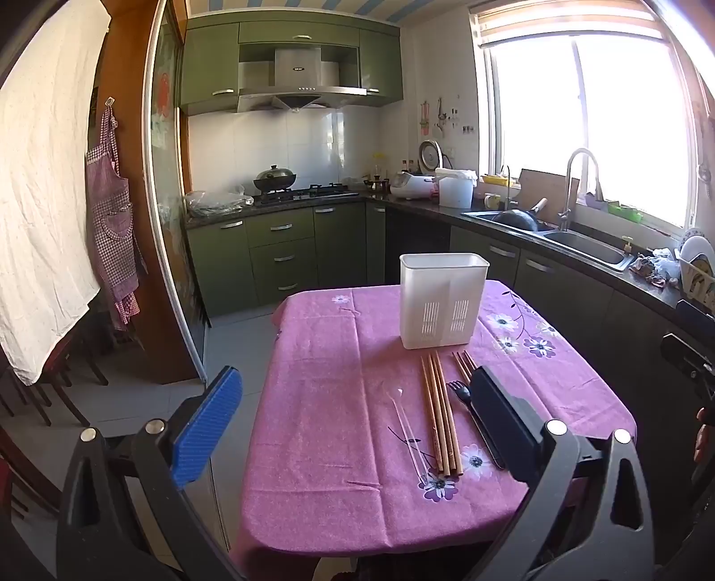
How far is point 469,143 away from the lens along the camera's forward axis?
5.142ft

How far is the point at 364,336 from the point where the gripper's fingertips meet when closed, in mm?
395

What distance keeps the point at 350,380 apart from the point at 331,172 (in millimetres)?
2246

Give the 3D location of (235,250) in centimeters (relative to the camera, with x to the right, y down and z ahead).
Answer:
(-79.6, -28.1, 170.5)

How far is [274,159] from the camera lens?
6.703 ft

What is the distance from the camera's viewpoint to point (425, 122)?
1.85 meters

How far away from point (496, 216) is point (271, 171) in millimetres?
1497

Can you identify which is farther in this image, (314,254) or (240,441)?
(314,254)

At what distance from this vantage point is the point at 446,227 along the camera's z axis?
1.25 metres

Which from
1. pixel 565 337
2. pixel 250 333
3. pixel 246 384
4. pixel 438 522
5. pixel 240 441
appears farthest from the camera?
pixel 250 333

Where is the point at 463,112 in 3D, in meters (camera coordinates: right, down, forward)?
(0.755, -1.255, 1.507)

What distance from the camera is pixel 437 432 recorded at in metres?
0.31

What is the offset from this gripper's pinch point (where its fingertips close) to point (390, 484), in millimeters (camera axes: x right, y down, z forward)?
(41, 182, 124)

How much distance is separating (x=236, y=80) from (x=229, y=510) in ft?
7.85

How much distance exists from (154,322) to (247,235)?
0.84 metres

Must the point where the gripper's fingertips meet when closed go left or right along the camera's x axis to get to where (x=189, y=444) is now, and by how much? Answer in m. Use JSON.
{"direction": "left", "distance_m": 0.053}

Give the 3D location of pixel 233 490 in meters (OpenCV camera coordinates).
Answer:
(-0.476, 0.772, 0.792)

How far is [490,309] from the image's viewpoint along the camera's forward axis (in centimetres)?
59.3

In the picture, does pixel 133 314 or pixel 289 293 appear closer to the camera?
pixel 133 314

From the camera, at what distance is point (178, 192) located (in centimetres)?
146.5

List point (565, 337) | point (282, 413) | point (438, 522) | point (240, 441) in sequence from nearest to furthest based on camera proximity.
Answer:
point (438, 522), point (282, 413), point (565, 337), point (240, 441)

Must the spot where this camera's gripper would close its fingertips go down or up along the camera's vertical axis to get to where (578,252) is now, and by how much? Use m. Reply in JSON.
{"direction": "up", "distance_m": 0.177}

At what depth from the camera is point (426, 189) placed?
1619 mm

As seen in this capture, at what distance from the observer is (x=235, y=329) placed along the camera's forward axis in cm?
182.8

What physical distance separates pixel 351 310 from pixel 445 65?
2037mm

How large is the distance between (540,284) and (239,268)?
5.704 feet

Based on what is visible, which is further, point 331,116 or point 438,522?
point 331,116
